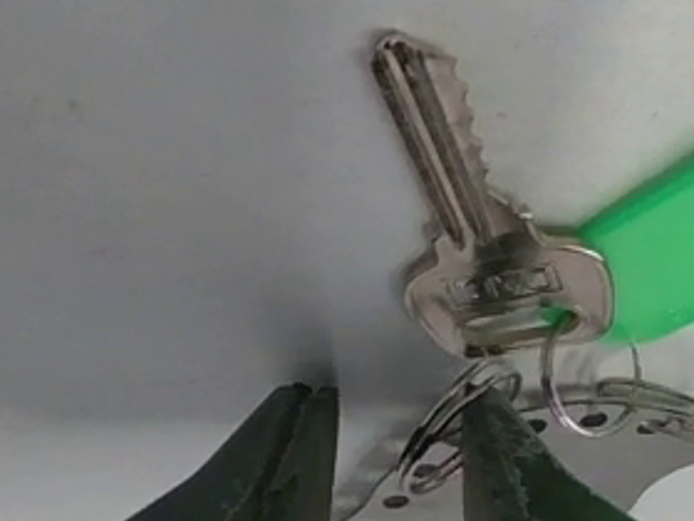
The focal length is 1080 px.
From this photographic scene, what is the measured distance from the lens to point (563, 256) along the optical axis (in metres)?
0.122

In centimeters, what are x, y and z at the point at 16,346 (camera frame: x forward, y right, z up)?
(13.4, -4.0, -1.0)

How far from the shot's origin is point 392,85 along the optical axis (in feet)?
0.337

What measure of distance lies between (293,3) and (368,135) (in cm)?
1.8

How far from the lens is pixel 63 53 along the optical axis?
9.9 cm

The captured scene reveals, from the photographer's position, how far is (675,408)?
151 mm

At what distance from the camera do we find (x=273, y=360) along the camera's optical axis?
0.138 m

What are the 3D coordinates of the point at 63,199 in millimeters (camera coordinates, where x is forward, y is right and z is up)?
(114, -29, 6)

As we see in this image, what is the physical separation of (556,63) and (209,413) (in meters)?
0.072

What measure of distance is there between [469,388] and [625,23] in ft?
0.197

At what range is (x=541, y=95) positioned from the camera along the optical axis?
0.105 m

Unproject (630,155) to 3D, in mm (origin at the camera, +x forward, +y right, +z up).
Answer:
(112, 30, 11)

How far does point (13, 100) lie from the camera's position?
103 millimetres

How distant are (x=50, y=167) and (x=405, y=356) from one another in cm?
5.2

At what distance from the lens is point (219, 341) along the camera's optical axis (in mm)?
135

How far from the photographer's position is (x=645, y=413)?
0.496 ft
